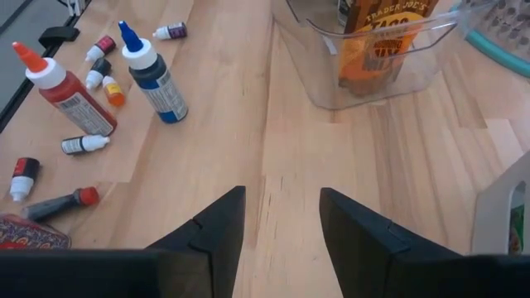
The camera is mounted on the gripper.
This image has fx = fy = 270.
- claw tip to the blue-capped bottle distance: 0.21 m
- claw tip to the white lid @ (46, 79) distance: 0.26 m
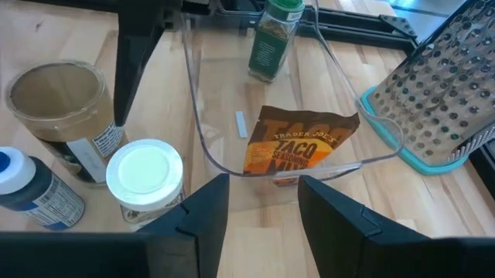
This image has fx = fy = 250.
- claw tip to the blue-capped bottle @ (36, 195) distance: 0.17 m
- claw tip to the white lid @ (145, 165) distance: 0.09 m
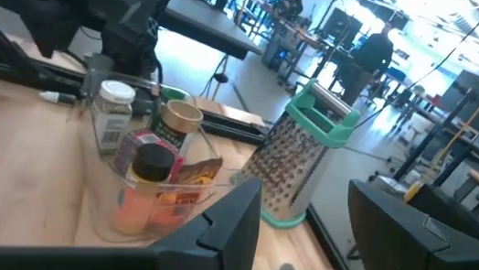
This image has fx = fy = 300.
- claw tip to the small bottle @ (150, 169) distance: 0.27 m
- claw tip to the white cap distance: 0.41 m
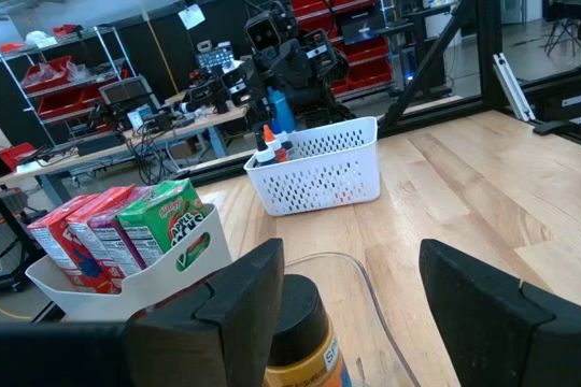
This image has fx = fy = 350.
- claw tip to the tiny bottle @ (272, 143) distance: 0.45 m
